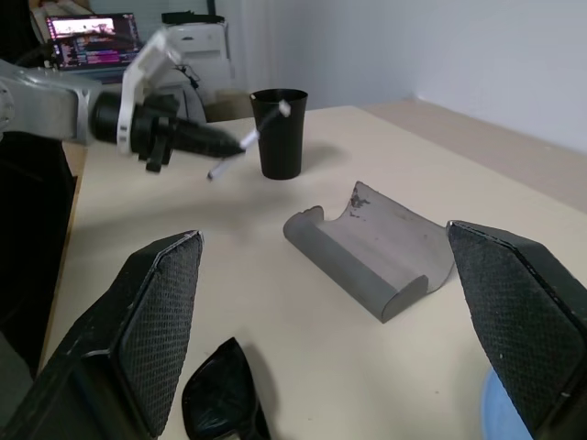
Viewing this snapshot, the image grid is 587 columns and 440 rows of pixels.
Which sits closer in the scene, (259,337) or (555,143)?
(259,337)

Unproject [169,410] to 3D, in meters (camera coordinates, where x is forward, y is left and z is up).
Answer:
(0.074, 0.024, -0.039)

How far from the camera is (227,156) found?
370 millimetres

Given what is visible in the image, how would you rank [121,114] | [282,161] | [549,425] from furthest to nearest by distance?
1. [282,161]
2. [121,114]
3. [549,425]

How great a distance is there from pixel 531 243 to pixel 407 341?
0.224 metres

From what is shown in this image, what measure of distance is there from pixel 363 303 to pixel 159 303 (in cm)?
26.1

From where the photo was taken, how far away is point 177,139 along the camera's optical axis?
1.148 feet

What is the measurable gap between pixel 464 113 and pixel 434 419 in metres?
0.701

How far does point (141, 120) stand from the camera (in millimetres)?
340

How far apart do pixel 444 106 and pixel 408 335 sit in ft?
2.208

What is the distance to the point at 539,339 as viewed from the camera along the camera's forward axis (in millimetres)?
66

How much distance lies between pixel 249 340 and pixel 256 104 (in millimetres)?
316

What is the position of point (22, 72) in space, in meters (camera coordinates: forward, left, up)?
(0.329, 0.244, 0.137)

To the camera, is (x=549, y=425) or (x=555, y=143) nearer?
(x=549, y=425)

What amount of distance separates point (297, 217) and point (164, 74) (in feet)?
0.642

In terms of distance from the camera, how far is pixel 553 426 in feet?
0.210

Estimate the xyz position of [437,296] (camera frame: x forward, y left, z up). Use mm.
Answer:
(317, -133, -66)

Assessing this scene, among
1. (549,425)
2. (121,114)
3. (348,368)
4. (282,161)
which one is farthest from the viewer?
(282,161)

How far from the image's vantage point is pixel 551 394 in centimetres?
6.3

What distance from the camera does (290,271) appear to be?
0.354 meters

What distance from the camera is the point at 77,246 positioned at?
0.411m

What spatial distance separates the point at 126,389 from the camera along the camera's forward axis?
0.198 ft

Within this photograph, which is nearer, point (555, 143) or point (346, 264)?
point (346, 264)
